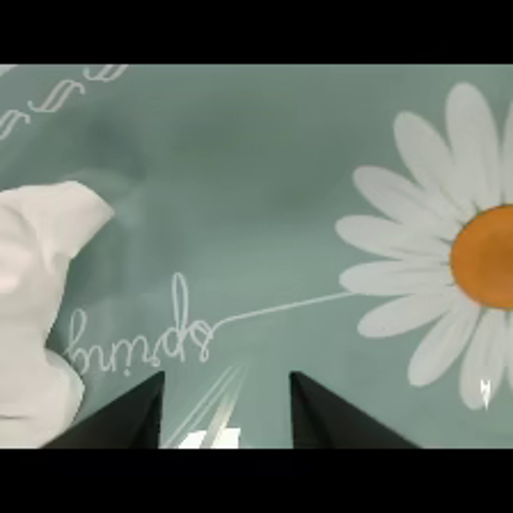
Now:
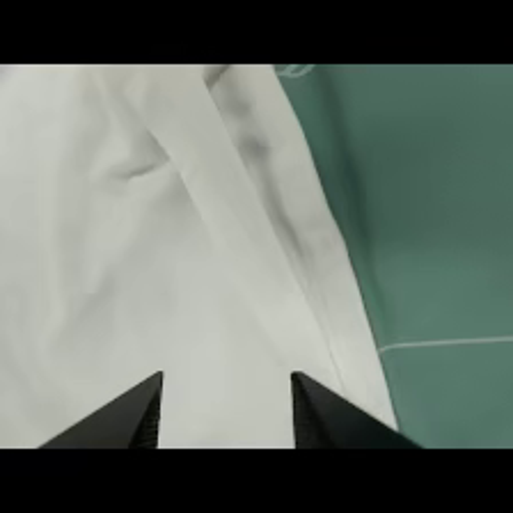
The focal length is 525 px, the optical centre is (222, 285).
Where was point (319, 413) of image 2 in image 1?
on the gripper
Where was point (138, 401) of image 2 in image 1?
on the gripper
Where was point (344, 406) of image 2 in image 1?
on the gripper
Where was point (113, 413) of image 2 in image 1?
on the gripper
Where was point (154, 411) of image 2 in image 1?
on the gripper
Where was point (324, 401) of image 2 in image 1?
on the gripper
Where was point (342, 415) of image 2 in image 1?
on the gripper
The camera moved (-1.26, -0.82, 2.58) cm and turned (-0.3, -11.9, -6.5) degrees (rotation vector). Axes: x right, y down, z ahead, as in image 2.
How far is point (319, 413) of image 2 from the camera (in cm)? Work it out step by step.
Match in image 1: it moves with the camera, so can't triangulate
Estimated depth ~ 15.7 cm
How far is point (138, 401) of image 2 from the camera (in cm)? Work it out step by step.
Match in image 1: it moves with the camera, so can't triangulate
Estimated depth ~ 16.3 cm
